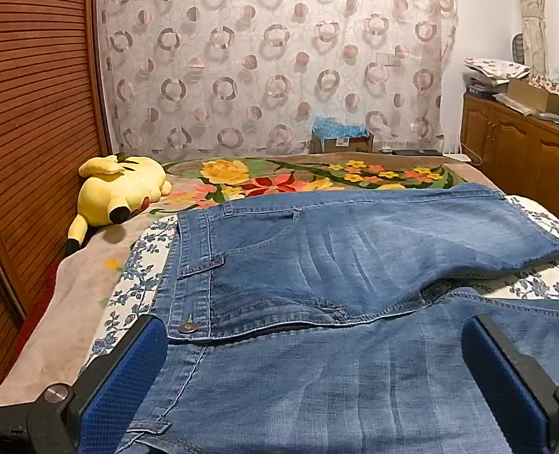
pixel x=464, y=427 distance to camera (centimeters) = 19
camera-nearest of pixel x=438, y=406 and pixel x=258, y=144 = pixel x=438, y=406
farther from camera (pixel x=114, y=137 vs pixel x=92, y=32) = pixel x=114, y=137
estimated 3D distance, pixel x=464, y=427 to pixel x=410, y=147 (centimeters) = 218
pixel x=258, y=144 / pixel x=92, y=32 distance (centimeters) = 129
nearer of pixel x=410, y=147 and pixel x=485, y=83 = pixel x=485, y=83
